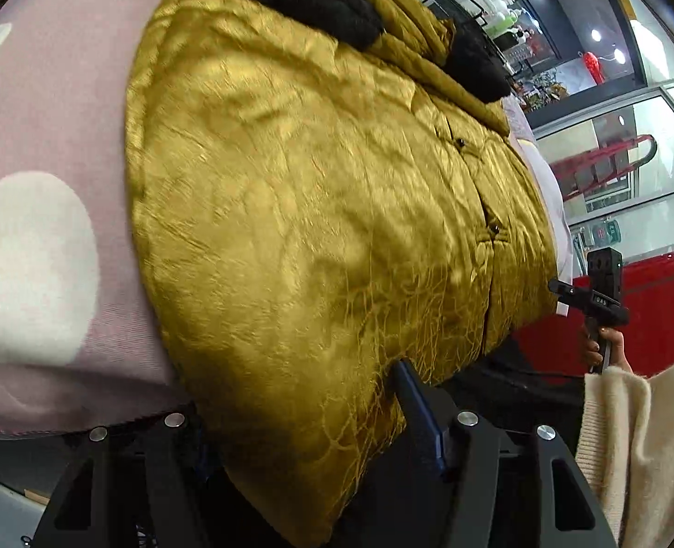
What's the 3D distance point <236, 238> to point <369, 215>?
Roughly 59 mm in a straight line.
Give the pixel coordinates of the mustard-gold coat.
<316, 198>
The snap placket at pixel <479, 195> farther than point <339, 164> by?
Around 90 mm, I think.
